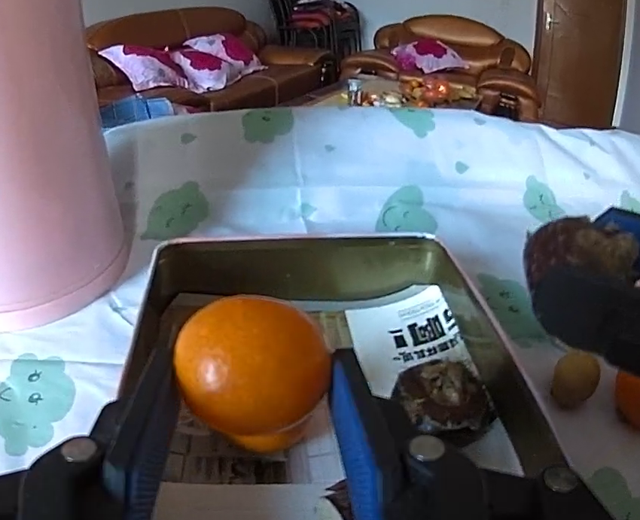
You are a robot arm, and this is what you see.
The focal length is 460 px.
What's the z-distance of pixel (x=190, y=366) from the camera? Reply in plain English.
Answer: From where the picture was taken, pixel (x=190, y=366) is about 0.101 m away.
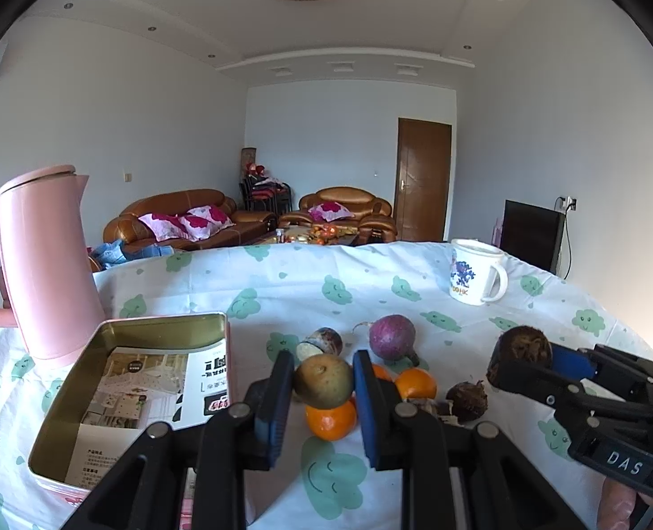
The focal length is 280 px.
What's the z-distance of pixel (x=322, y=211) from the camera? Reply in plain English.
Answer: From where the picture was taken, pixel (x=322, y=211) is about 3.569 m away.
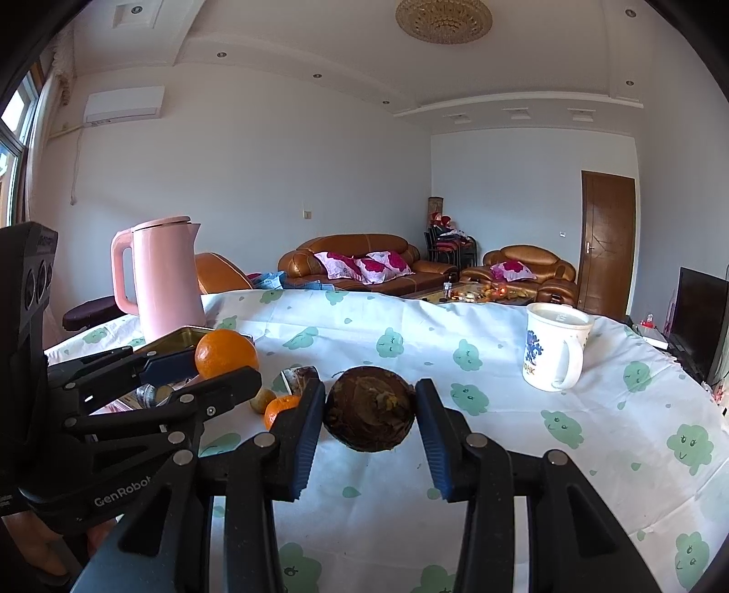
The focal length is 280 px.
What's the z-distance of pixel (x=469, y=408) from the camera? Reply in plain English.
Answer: From where the picture was taken, pixel (x=469, y=408) is about 0.278 m away.
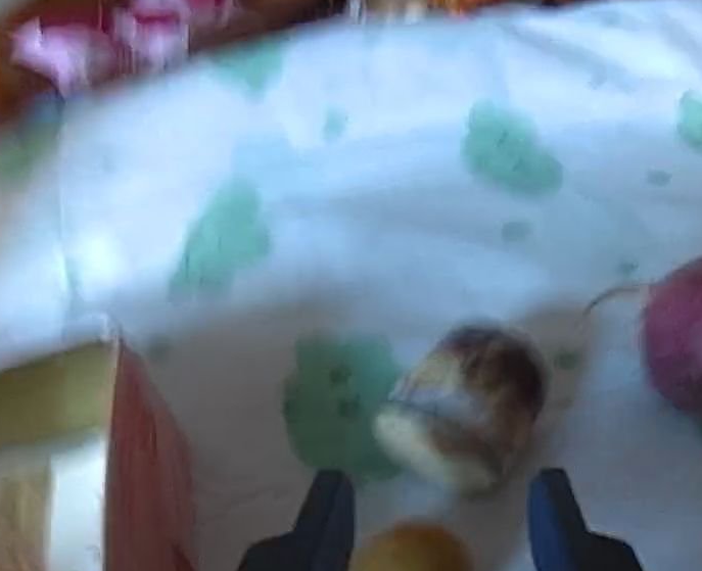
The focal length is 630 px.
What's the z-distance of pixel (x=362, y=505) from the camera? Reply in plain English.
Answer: From where the picture was taken, pixel (x=362, y=505) is about 0.164 m away.
